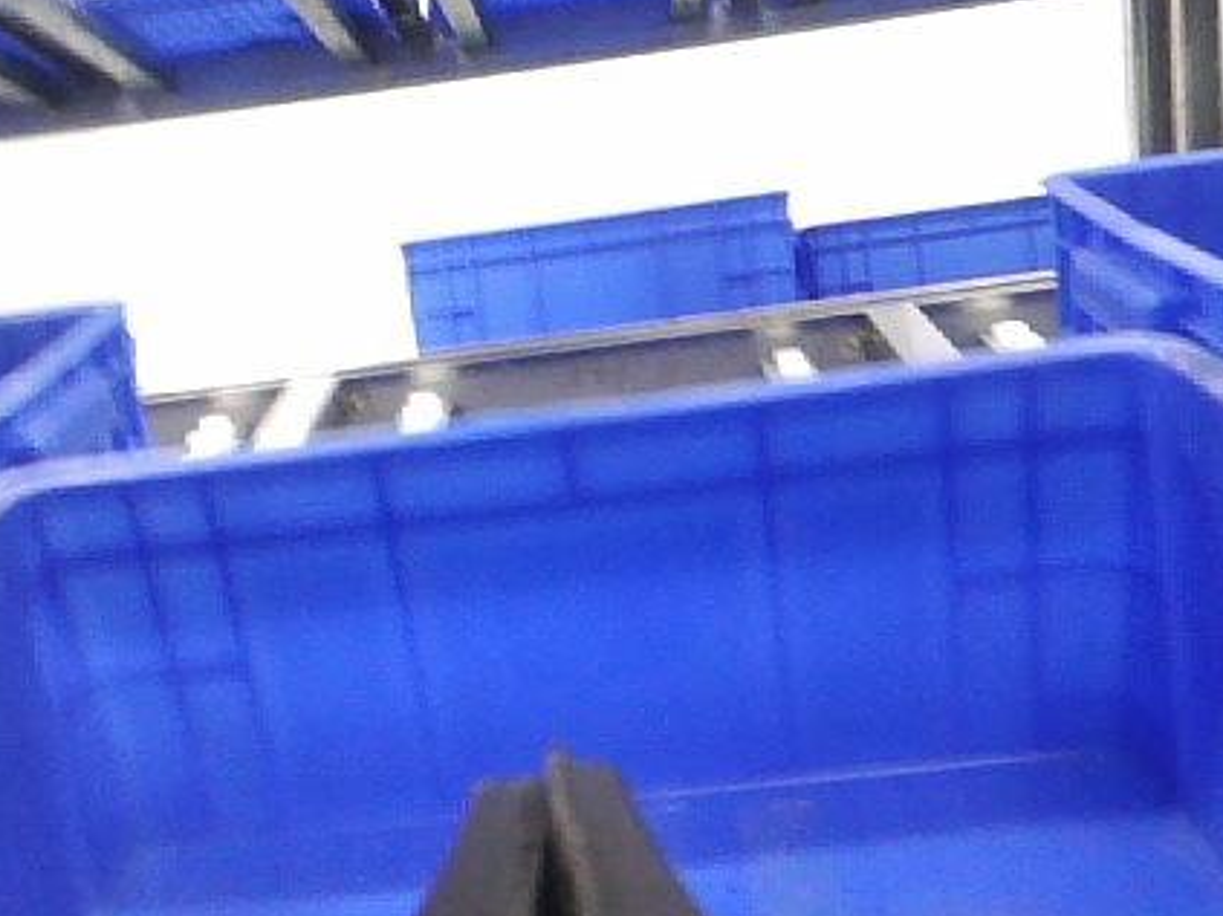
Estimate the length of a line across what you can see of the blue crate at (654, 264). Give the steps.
True size ≈ 41.3 cm
Edges: (414, 297), (792, 246)
Size in pixels = √((792 - 414)² + (297 - 246)²) = 381 px
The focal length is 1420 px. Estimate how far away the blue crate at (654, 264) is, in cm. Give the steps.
Distance = focal length × true size / size in pixels = 1420 × 41.3 / 381 = 153.9 cm
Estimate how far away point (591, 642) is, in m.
0.537
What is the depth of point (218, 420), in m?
1.187
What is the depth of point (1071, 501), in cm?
51.2
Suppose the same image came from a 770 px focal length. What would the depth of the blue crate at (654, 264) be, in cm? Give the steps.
Distance = focal length × true size / size in pixels = 770 × 41.3 / 381 = 83.5 cm
